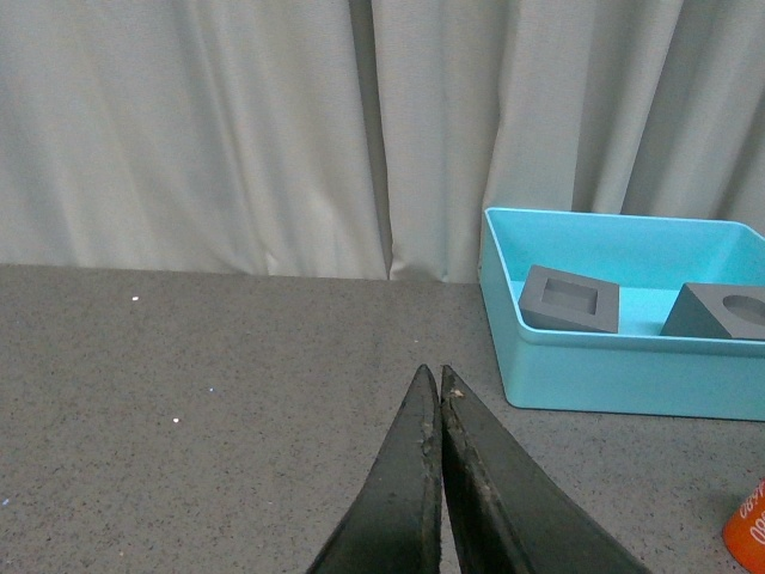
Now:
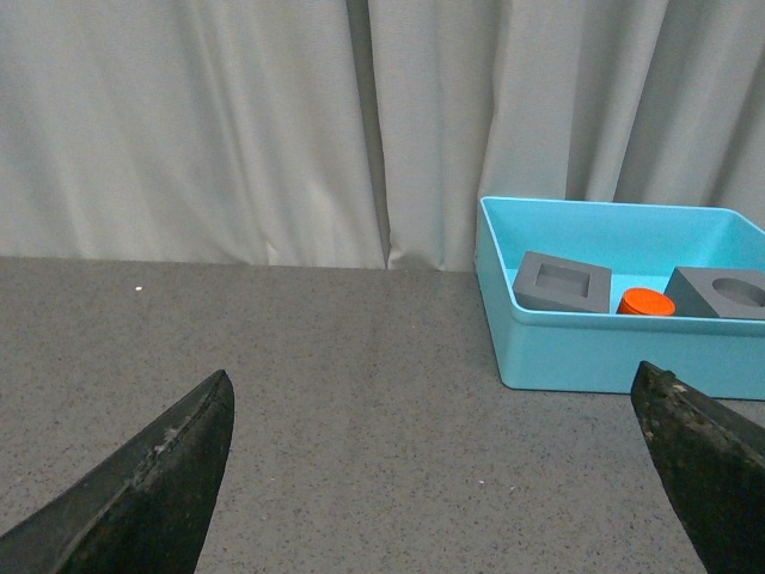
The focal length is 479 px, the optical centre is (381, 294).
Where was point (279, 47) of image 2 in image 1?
[280, 54]
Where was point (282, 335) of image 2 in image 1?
[281, 349]
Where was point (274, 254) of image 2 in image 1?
[273, 263]
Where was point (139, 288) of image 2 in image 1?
[135, 298]
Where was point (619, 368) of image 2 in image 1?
[628, 388]
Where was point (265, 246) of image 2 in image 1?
[265, 256]
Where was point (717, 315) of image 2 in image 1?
[729, 335]
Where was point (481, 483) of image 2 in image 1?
hidden
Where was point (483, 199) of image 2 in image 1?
[488, 210]
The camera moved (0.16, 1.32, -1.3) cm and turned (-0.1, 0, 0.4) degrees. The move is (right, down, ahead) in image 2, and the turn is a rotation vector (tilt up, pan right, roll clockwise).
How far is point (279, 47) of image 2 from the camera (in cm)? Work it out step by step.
In image 1: (280, 54)
Lens distortion: small
Corrected for the turn = (280, 54) rotated by (0.1, 0, -0.4) degrees = (278, 54)
Disparity in y = 54 - 47 = 7 px, too small to triangulate
Depth by eye ≈ 51.5 cm
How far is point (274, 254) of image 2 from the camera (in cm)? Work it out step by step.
In image 1: (273, 263)
Lens distortion: small
Corrected for the turn = (273, 263) rotated by (0.1, 0, -0.4) degrees = (273, 263)
Disparity in y = 263 - 254 = 9 px, too small to triangulate
Depth by eye ≈ 64.8 cm
